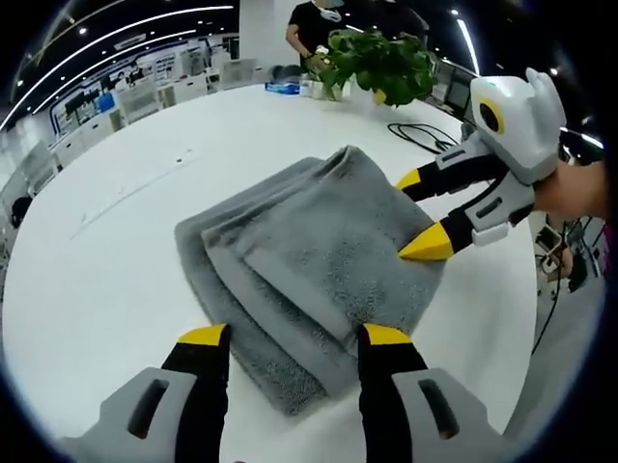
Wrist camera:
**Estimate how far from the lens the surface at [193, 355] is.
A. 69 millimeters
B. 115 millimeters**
A.

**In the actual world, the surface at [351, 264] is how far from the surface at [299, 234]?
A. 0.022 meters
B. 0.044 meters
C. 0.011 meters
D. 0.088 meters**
B.

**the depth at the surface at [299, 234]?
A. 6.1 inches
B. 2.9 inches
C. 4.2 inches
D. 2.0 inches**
A.

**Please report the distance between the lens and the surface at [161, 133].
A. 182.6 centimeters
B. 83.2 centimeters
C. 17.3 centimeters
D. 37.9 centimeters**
D.

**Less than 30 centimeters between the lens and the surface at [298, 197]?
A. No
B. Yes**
B.

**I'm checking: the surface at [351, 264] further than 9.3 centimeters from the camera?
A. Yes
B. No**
A.

